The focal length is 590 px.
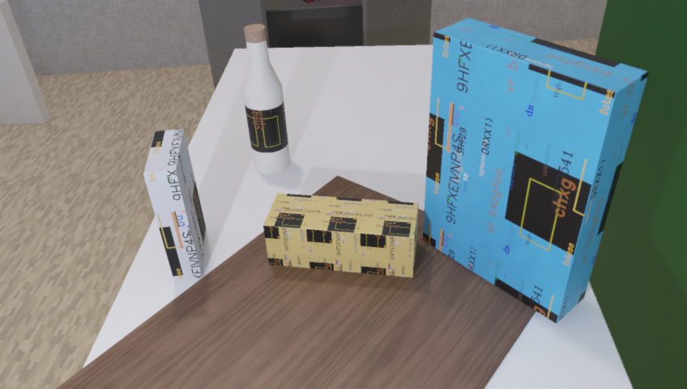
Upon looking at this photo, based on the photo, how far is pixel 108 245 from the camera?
6.357 feet

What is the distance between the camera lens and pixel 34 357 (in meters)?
1.579

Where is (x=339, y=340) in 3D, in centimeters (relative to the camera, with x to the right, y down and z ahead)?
(-0.5, 16.6, 67.4)

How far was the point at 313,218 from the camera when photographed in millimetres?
746

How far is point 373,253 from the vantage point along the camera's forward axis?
0.736 metres

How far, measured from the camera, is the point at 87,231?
200.3 centimetres

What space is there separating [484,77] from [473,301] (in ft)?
0.888

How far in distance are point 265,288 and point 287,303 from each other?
0.039 metres

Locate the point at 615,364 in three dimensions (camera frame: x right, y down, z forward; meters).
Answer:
(0.292, 0.182, 0.637)

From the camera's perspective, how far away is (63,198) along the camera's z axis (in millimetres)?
2160

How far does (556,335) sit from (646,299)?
546 millimetres

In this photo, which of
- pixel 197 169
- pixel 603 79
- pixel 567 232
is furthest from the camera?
pixel 197 169

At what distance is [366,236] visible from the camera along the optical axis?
721 mm

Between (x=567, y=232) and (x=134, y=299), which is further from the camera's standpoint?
(x=134, y=299)

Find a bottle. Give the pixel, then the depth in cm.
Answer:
[264, 106], 88.4 cm

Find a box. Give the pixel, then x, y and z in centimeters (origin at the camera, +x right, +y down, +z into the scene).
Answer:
(177, 203), at (-19.5, 1.1, 69.6)

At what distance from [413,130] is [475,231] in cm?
36.9

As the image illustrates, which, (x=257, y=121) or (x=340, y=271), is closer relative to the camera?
(x=340, y=271)

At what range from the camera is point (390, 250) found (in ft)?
2.388
